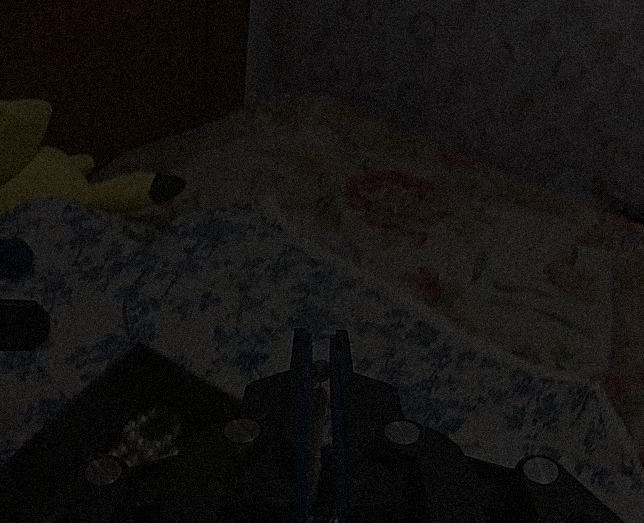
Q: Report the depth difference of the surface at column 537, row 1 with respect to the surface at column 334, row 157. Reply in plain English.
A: From the camera, the surface at column 537, row 1 is more distant than the surface at column 334, row 157 by 0.256 metres.
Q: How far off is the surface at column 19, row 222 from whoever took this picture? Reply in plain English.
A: The camera is separated from the surface at column 19, row 222 by 0.365 metres.
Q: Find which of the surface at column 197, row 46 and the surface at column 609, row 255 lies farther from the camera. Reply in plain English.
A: Between the surface at column 197, row 46 and the surface at column 609, row 255, the more distant from the lens is the surface at column 197, row 46.
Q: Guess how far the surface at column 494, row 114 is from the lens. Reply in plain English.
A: The surface at column 494, row 114 sits 1.753 metres from the camera.
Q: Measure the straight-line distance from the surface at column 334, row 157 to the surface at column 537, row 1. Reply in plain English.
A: The real-world distance between the surface at column 334, row 157 and the surface at column 537, row 1 is approximately 1.157 metres.
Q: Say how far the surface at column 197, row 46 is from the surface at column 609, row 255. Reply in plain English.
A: The estimated distance from the surface at column 609, row 255 to the surface at column 197, row 46 is 1.241 metres.
